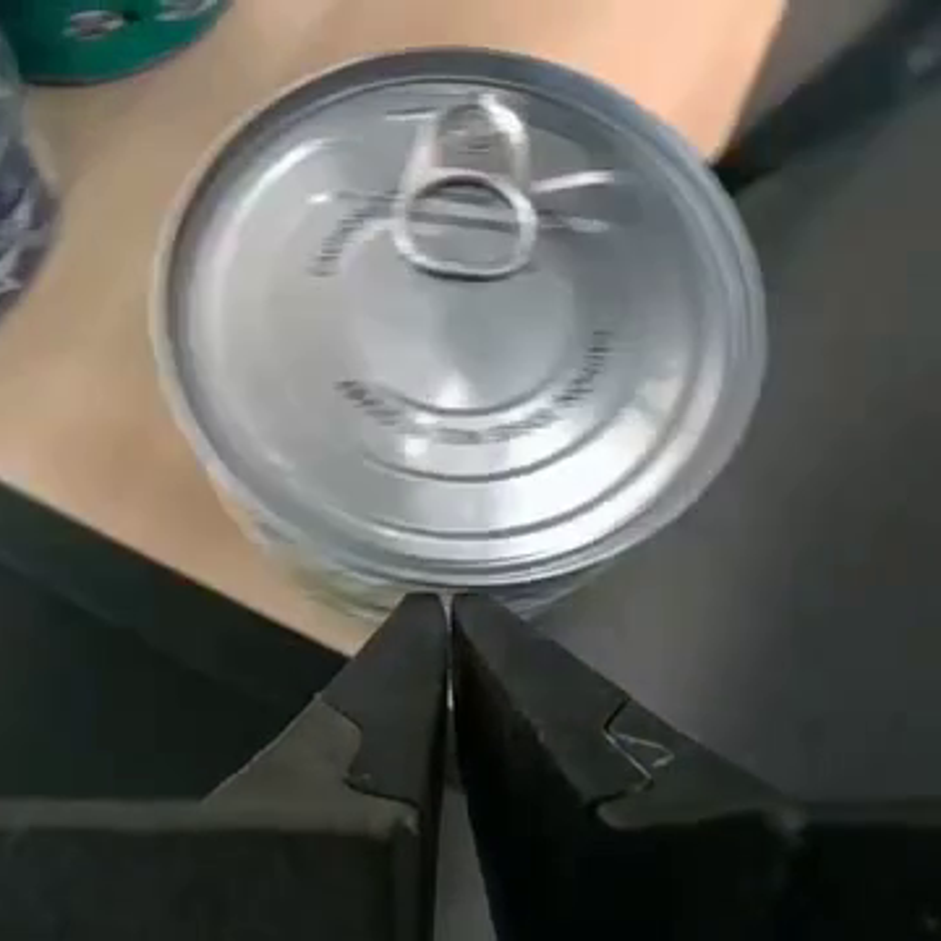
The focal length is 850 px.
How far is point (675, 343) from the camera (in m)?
0.123
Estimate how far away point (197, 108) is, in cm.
20.5
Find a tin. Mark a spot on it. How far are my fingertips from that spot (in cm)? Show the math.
Where the fingertips would meet: pixel (449, 626), depth ~ 11.0 cm
Tin: pixel (458, 291), depth ~ 12.2 cm
Forward = object depth - fingertip depth = 12.2 - 11.0 = 1.2 cm
Right of the fingertips ~ 0.3 cm
Down from the fingertips ~ -4.6 cm
Total distance = sqrt(forward**2 + right**2 + down**2) = sqrt(1.2**2 + 0.3**2 + (-4.6)**2) = 4.8 cm
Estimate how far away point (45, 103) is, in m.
0.204
